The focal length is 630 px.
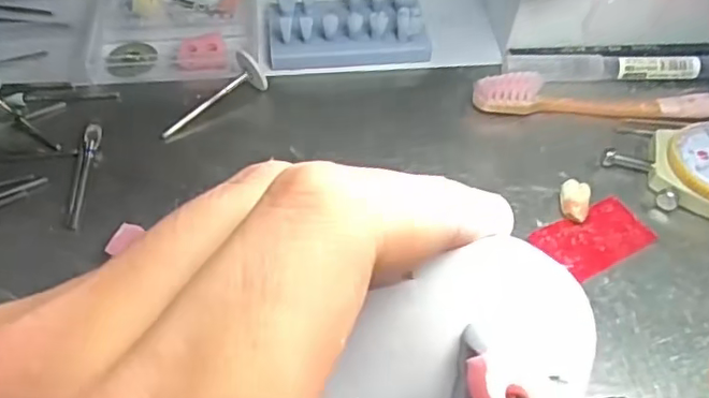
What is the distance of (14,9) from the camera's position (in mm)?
286

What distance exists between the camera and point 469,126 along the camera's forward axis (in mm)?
253

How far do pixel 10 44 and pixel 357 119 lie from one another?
160 mm

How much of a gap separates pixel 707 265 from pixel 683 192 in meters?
0.027

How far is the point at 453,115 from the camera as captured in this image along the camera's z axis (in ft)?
0.842

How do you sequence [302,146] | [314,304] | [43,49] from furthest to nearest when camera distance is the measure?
[43,49] → [302,146] → [314,304]

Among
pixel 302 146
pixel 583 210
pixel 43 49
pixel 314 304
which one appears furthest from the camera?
pixel 43 49

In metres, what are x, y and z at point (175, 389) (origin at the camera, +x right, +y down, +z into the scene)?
(-0.019, 0.021, 0.068)

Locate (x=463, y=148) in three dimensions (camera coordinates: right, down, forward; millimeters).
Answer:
(42, -19, 246)

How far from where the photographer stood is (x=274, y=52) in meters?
0.270

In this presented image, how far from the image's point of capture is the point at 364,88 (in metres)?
0.269

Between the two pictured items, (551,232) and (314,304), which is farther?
(551,232)

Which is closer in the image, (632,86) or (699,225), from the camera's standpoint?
(699,225)

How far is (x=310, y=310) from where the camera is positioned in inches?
3.06

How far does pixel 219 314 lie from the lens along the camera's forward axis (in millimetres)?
72

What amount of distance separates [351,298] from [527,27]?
21.7cm

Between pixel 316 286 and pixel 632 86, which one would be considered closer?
pixel 316 286

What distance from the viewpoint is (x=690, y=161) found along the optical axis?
0.231 meters

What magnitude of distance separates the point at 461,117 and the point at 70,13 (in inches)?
7.30

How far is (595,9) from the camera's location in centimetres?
26.5

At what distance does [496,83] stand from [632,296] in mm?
95

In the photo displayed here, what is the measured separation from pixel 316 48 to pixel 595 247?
0.454 ft

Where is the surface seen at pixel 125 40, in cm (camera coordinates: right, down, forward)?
(-10.3, -7.1, 27.9)
